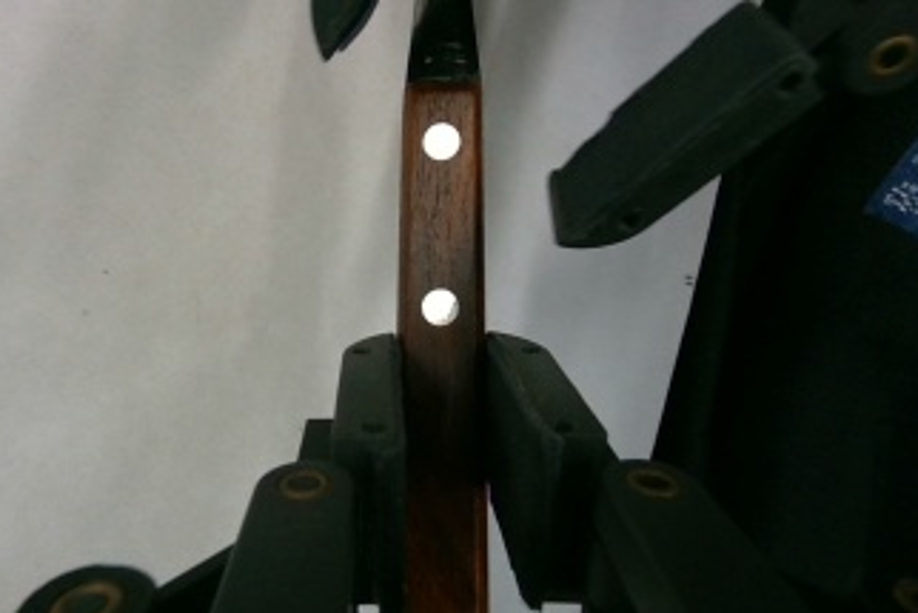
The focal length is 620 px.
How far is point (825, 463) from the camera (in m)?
0.195
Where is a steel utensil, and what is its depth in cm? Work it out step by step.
Position in the image: (443, 354)
Opposite edges: (400, 339), (483, 339)
Size in pixels = 483 - 400 = 83 px
Real size: about 1.2 cm
Distance = focal length * real size / size in pixels = 620 * 1.2 / 83 = 9.0 cm
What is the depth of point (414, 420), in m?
0.089
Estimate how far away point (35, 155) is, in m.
0.141
